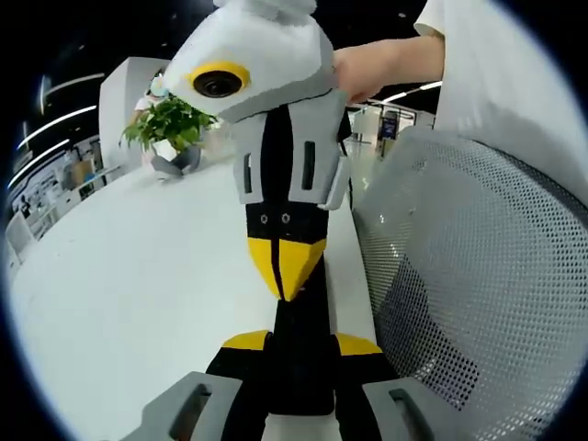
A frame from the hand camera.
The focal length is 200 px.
Say the depth of the slim black remote control near (296,340).
Estimated at 0.102 meters.

Say the depth of point (420,248).
Estimated at 0.146 meters.

Say the depth of point (257,284).
Estimated at 0.172 meters.

Say the depth of point (320,152).
Estimated at 0.096 meters.

Say the depth of point (187,186).
Estimated at 0.399 meters.

